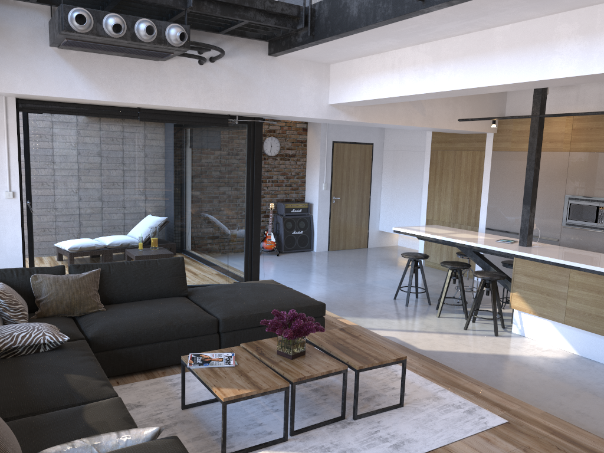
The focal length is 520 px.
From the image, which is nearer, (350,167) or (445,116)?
(445,116)

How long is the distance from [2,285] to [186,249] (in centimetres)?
267

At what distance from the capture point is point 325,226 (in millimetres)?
10130

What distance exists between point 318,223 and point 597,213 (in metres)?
4.87

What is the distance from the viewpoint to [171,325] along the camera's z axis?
3.88 m

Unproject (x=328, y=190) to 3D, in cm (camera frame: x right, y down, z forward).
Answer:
(52, -84, 1005)

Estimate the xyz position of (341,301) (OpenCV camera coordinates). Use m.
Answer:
(0.50, 0.86, 6.67)

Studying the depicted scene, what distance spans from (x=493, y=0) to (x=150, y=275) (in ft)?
10.9

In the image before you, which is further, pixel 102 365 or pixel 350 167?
pixel 350 167

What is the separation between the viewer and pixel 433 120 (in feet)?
22.9

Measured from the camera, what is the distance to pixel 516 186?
7.46 meters

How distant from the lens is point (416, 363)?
4195 millimetres

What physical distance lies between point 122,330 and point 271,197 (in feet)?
21.0

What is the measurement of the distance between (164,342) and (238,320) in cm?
60

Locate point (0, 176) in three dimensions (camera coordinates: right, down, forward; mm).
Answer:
(-2743, -533, 4764)

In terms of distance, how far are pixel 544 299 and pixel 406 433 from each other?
287cm

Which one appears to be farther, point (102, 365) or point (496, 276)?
point (496, 276)

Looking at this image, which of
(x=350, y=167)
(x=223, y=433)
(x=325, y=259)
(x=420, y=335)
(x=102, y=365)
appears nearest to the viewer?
(x=223, y=433)

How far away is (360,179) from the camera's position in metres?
10.4

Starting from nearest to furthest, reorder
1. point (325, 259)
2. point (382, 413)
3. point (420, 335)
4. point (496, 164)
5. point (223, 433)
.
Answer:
point (223, 433) < point (382, 413) < point (420, 335) < point (496, 164) < point (325, 259)

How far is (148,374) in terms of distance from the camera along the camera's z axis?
3.82 metres

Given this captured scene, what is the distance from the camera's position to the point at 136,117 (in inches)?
212

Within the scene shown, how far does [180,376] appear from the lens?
12.4ft
